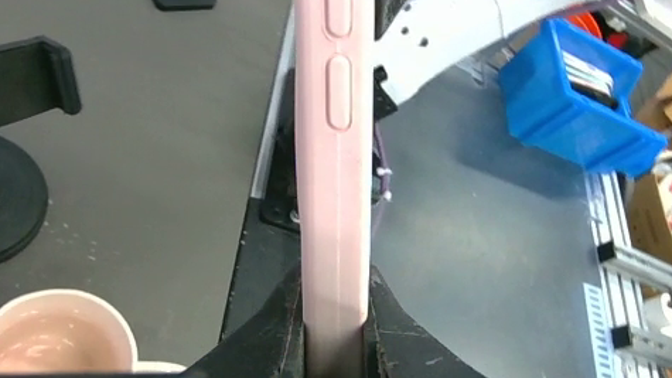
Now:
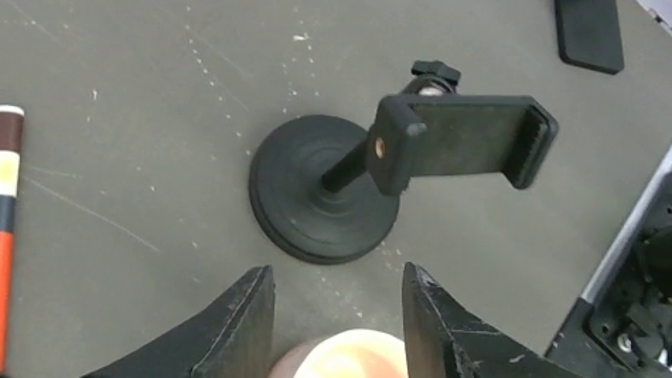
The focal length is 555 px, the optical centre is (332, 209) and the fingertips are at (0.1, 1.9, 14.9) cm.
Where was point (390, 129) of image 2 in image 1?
out of view
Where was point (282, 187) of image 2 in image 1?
out of view
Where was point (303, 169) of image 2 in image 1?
out of view
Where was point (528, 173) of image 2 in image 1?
[69, 99]
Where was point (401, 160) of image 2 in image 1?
out of view
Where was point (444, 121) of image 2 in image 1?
out of view
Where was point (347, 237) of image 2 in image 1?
[1, 230]
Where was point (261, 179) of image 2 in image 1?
out of view
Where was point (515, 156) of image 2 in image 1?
[53, 88]
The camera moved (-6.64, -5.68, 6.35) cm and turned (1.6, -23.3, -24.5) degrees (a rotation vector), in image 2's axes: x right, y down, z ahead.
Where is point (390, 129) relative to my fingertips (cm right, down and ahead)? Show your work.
In image 1: out of view, so can't triangulate
Depth ≈ 20.8 cm
Right of the camera = (x - centre x) * depth / focal length = (390 - 332) * 20.8 / 555 = 2.2 cm
Down from the camera = (y - centre y) * depth / focal length = (129 - 209) * 20.8 / 555 = -3.0 cm
Offset = (right, down, depth) - fingertips = (2.2, -3.0, 20.8) - (0.1, 1.9, 14.9) = (2.1, -4.9, 5.9) cm
Between the fingers? no
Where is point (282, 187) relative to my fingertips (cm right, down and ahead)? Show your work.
In image 1: out of view, so can't triangulate
Depth ≈ 38.6 cm
Right of the camera = (x - centre x) * depth / focal length = (282 - 332) * 38.6 / 555 = -3.5 cm
Down from the camera = (y - centre y) * depth / focal length = (187 - 209) * 38.6 / 555 = -1.5 cm
Offset = (right, down, depth) - fingertips = (-3.5, -1.5, 38.6) - (0.1, 1.9, 14.9) = (-3.6, -3.4, 23.7) cm
Between the fingers? no
